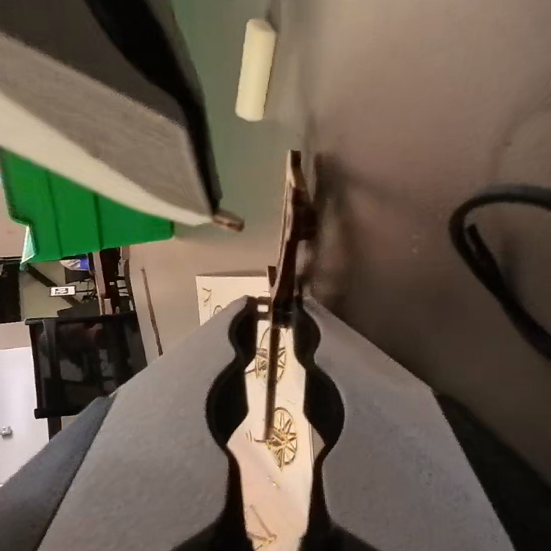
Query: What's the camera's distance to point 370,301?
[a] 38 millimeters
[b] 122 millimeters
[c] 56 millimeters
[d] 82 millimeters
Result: [b] 122 millimeters
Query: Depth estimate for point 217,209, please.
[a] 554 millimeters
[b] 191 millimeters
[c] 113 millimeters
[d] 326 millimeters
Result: [c] 113 millimeters
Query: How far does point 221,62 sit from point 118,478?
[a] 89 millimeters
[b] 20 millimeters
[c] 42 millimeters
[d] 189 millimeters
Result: [d] 189 millimeters
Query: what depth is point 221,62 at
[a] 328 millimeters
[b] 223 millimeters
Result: [b] 223 millimeters
